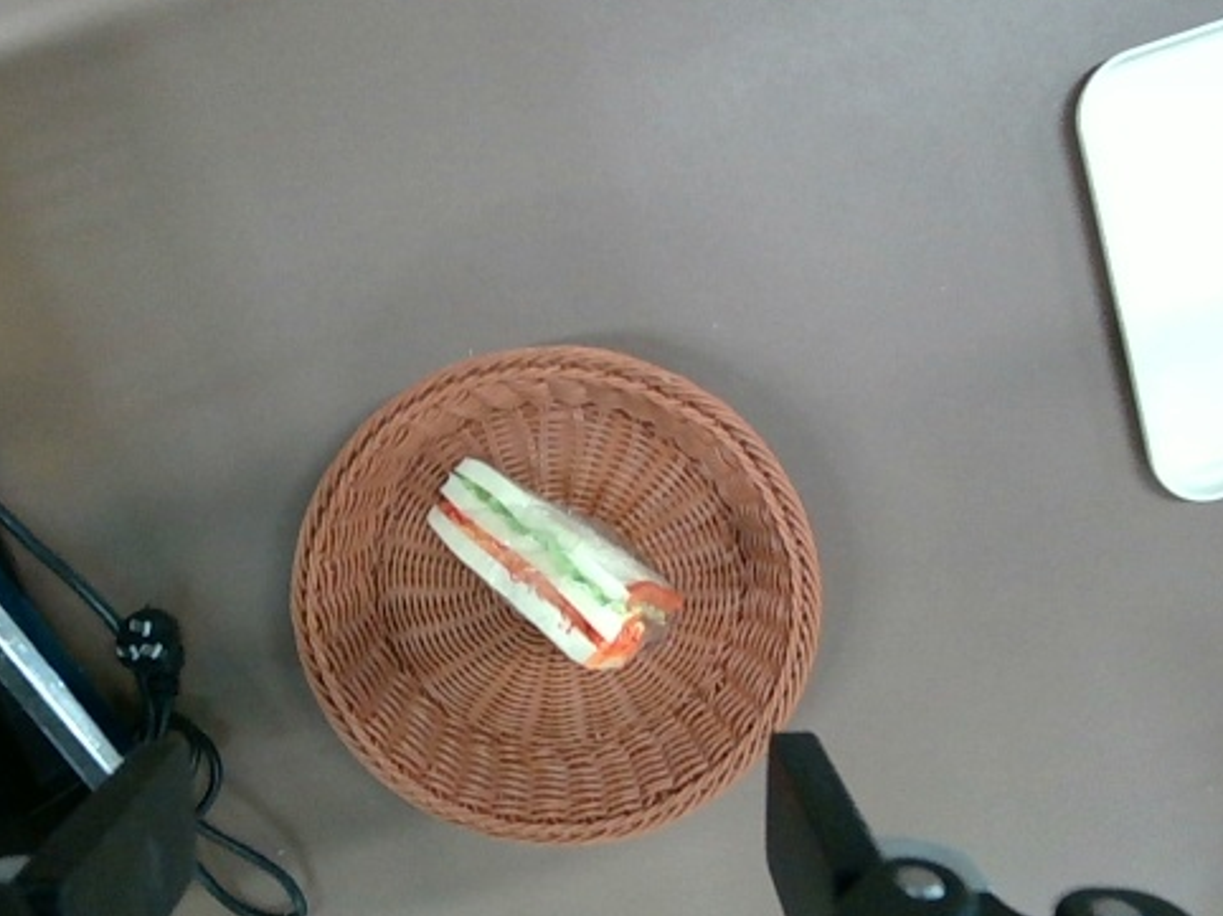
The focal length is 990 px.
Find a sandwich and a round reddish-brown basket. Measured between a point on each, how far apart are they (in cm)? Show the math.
Sandwich: pixel (546, 559), depth: about 50.7 cm
Round reddish-brown basket: pixel (399, 691), depth: about 57.6 cm
Difference across the image: about 12.6 cm
Depth difference = 57.6 - 50.7 = 6.9 cm
Distance = sqrt(difference across the image^2 + depth difference^2) = sqrt(12.6^2 + 6.9^2) = 14.4 cm
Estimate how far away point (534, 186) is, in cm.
54.8
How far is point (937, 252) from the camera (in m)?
0.559
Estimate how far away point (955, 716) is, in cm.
61.3
